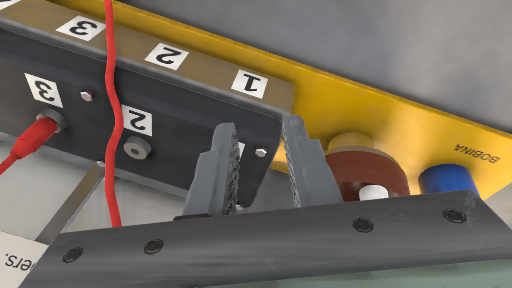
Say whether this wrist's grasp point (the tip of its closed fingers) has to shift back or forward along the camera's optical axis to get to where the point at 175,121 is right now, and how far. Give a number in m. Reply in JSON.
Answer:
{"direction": "forward", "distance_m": 0.083}

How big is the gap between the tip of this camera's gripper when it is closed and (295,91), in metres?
0.160

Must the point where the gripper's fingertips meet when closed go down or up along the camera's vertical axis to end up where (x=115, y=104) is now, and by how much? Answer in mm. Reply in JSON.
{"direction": "up", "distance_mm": 26}

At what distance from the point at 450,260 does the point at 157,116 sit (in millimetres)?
229

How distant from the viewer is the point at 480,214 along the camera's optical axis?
0.220 feet

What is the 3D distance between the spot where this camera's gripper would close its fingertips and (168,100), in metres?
0.115

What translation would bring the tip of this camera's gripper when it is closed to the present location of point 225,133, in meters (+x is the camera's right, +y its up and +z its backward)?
(-0.018, 0.000, 0.016)

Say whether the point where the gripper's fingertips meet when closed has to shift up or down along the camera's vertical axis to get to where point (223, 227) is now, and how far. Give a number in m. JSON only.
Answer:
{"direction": "down", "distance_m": 0.026}

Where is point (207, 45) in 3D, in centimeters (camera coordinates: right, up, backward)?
(-4.8, 9.8, -29.3)

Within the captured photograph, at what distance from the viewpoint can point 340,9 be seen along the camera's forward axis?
0.836 feet

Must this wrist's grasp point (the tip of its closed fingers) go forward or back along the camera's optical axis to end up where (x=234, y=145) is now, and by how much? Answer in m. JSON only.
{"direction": "back", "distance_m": 0.018}

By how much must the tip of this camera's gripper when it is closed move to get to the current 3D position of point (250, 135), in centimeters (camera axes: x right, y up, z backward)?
(-0.7, 0.2, -8.2)

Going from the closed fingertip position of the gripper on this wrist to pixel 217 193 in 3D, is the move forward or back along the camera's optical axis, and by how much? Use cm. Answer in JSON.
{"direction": "back", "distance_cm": 5.6}

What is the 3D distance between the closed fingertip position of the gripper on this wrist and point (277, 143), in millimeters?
87

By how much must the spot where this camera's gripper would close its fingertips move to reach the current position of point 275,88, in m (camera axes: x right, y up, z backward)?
(0.017, 0.049, -0.123)

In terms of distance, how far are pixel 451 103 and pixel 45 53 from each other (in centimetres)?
37.8

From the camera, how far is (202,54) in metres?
0.295

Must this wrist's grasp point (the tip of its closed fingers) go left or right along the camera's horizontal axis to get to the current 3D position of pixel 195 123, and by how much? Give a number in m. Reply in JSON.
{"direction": "left", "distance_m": 0.053}

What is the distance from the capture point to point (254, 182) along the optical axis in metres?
0.285

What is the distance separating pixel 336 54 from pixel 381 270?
0.837 feet
